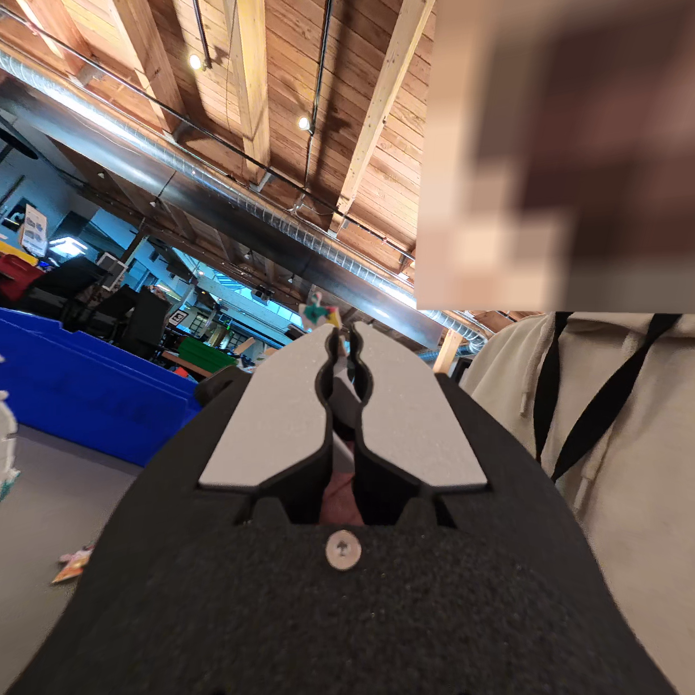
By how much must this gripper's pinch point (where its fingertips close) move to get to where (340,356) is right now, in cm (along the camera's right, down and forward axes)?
(-0.2, 1.4, 0.8)

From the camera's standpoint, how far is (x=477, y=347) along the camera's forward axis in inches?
176.01

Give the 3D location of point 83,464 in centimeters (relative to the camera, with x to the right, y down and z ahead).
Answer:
(-30.0, 13.4, 33.1)

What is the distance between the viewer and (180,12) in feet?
8.816

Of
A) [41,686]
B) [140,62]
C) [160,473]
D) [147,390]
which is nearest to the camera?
[41,686]

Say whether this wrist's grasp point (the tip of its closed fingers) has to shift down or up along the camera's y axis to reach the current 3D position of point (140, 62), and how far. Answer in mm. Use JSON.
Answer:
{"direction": "up", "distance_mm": 2876}

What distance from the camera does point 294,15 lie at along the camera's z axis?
2322mm

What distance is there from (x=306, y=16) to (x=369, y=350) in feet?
11.207

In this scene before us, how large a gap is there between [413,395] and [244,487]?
1.99 inches

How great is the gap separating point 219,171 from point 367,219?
204.5 cm

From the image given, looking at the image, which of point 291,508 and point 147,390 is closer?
point 291,508

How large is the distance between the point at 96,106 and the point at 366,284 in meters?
3.878

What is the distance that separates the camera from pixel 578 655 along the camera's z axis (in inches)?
1.52

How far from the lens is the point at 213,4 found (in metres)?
2.508

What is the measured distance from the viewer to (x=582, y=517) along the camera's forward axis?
18.2cm

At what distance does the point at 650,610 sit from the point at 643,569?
0.016 metres

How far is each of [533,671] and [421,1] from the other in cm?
258.4

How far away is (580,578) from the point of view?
49mm

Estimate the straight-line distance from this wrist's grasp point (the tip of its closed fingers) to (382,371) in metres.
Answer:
0.052

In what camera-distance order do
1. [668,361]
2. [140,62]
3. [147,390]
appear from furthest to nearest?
[140,62] → [147,390] → [668,361]

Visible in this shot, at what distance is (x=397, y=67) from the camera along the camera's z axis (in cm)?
199.5

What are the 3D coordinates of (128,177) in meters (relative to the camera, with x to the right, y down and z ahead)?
(-3.029, -2.354, 4.030)

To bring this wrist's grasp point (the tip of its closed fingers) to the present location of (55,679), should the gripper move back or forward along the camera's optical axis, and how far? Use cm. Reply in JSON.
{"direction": "back", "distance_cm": 10.4}

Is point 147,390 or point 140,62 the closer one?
point 147,390

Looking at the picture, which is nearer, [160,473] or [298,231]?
[160,473]

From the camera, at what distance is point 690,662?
0.122 meters

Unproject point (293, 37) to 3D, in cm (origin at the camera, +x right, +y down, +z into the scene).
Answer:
(-45.9, -262.8, 247.4)
